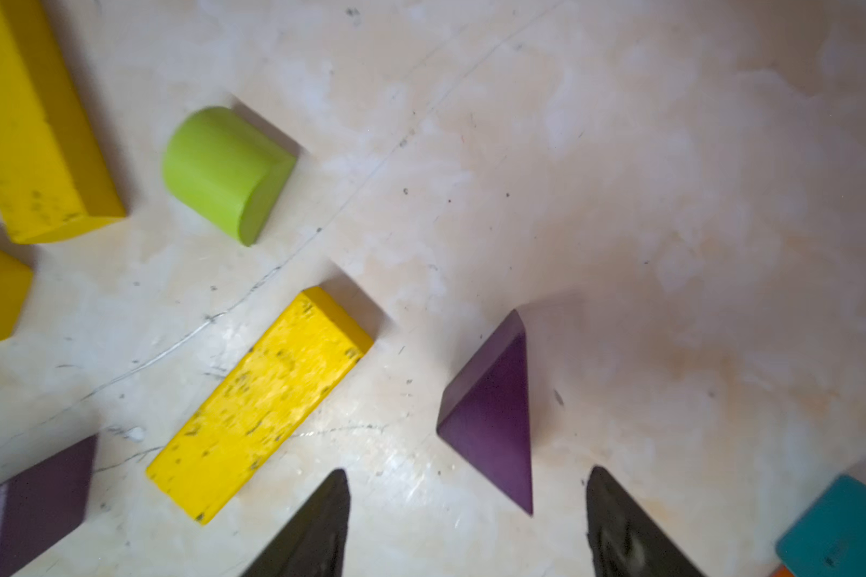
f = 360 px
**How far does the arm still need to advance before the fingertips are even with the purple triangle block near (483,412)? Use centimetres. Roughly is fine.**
Roughly 2cm.

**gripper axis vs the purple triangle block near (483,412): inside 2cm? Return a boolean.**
True

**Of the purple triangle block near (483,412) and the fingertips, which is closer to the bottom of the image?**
The fingertips.

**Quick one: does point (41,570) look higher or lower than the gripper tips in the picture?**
Lower.

